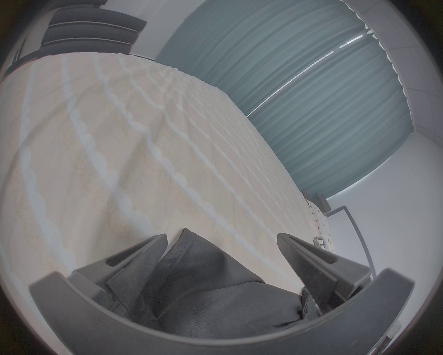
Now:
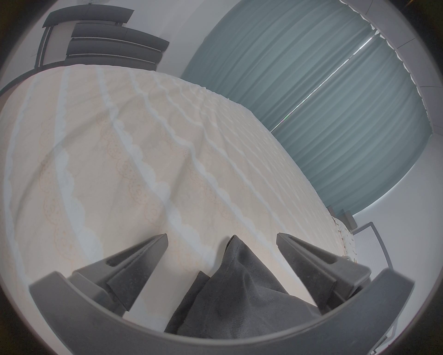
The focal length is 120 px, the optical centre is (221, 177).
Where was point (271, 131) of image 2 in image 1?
[248, 115]
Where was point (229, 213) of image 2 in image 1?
[185, 198]
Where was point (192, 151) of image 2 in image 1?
[147, 136]
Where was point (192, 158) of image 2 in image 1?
[147, 143]
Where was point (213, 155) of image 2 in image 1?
[172, 139]
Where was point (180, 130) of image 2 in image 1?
[138, 114]
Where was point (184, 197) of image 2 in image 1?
[135, 183]
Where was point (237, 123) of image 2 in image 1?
[207, 106]
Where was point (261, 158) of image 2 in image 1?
[230, 142]
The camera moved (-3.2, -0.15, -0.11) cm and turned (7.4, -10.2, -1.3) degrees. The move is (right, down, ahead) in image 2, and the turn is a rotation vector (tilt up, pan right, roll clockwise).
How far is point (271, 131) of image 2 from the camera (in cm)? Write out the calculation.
Same point in image 1: (248, 115)
Lens distortion: too large to triangulate
Depth: about 134.1 cm
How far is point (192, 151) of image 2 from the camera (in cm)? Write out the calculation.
Same point in image 1: (147, 136)
Lens distortion: too large to triangulate
Depth: about 17.3 cm
